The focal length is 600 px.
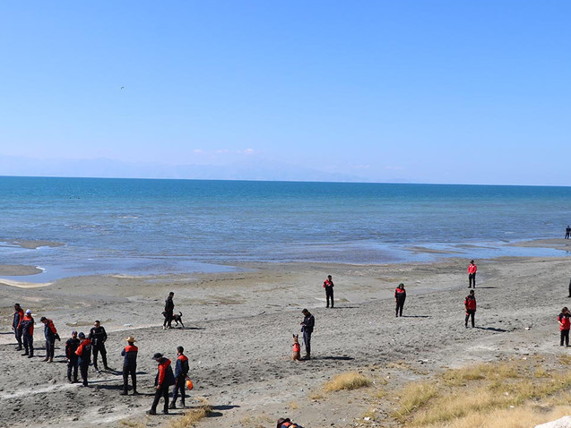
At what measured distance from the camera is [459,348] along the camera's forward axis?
20.0 metres

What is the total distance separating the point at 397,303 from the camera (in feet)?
83.3

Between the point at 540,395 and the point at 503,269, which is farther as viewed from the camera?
the point at 503,269

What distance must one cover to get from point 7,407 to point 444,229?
65159mm

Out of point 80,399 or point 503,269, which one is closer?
point 80,399

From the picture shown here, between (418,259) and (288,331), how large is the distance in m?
26.8

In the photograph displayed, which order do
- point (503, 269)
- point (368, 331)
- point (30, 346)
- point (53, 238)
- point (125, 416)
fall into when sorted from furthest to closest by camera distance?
1. point (53, 238)
2. point (503, 269)
3. point (368, 331)
4. point (30, 346)
5. point (125, 416)

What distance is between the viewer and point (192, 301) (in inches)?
1186

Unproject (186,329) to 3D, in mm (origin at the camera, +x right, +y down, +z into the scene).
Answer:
(-3932, 4560, 23588)

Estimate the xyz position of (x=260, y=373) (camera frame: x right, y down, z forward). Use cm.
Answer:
(-71, 457, 1699)

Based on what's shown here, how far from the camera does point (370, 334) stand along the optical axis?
72.6ft

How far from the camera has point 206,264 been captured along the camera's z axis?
143ft

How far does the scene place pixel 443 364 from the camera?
1802cm

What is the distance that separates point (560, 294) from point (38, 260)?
35.8 m

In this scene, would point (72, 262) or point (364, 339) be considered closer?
point (364, 339)

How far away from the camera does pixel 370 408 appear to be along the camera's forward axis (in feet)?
46.7

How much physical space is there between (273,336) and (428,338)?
5.64m

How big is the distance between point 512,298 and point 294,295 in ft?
36.5

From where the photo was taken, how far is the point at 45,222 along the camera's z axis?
76.9m

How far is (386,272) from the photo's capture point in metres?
40.0

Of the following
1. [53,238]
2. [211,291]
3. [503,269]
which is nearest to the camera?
[211,291]

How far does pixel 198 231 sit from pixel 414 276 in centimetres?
3472

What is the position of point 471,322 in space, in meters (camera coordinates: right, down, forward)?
(7.30, 4.27, 23.19)
